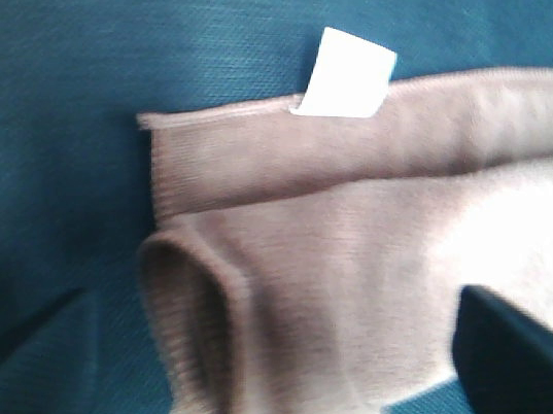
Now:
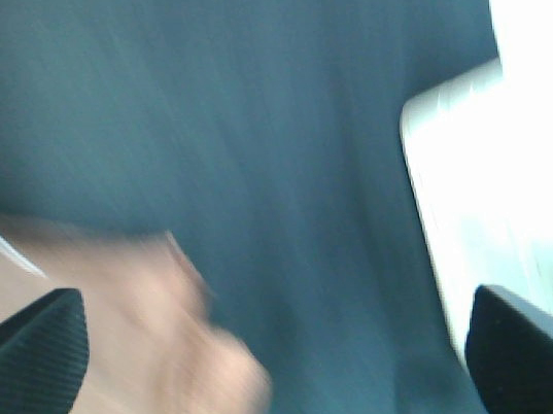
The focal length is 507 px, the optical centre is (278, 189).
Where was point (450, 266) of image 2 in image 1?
out of view
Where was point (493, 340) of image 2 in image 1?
on the gripper
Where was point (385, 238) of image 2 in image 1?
out of view
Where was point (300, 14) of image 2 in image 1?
out of view
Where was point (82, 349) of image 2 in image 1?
on the gripper
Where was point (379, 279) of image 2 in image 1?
out of view
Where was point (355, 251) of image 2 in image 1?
out of view
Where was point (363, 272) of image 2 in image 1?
out of view
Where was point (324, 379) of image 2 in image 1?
out of view
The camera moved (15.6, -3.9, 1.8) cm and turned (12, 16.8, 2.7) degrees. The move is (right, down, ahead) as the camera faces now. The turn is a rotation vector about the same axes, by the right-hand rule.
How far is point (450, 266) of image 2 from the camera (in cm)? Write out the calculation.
In image 1: out of view, so can't triangulate
Depth by eye ≈ 46.1 cm
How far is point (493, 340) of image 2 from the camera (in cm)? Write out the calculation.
In image 1: it moves with the camera, so can't triangulate
Depth by eye ≈ 11.0 cm
